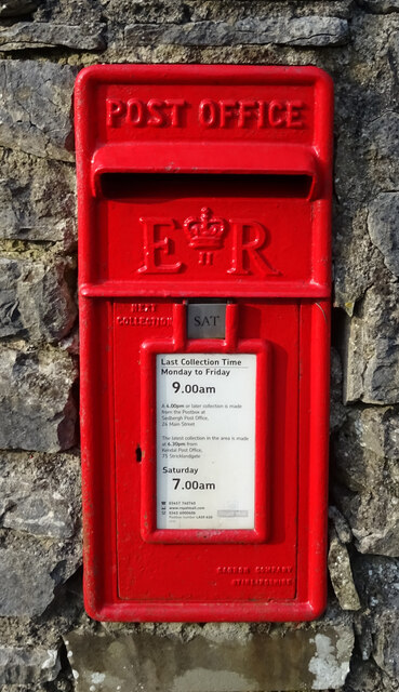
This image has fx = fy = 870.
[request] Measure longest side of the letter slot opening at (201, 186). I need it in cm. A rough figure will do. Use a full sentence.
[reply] Judging from the image, the letter slot opening at (201, 186) is about 21 centimeters long.
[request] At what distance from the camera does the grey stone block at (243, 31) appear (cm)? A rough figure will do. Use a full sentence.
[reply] The grey stone block at (243, 31) sits 88 centimeters from the camera.
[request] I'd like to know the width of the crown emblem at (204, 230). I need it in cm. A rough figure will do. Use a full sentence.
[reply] In reality, the crown emblem at (204, 230) is 4 centimeters wide.
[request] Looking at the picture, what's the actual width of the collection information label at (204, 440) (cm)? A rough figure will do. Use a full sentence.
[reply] The physical width of the collection information label at (204, 440) comes out to 10 centimeters.
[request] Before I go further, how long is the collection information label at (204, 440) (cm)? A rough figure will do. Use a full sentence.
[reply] At its longest, the collection information label at (204, 440) measures roughly 18 centimeters.
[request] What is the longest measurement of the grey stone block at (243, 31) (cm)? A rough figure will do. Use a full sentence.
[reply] A ruler laid along the grey stone block at (243, 31) would read about 22 centimeters.
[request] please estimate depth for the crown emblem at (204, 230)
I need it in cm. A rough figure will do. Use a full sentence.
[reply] The camera sees the crown emblem at (204, 230) at a depth of 87 centimeters.
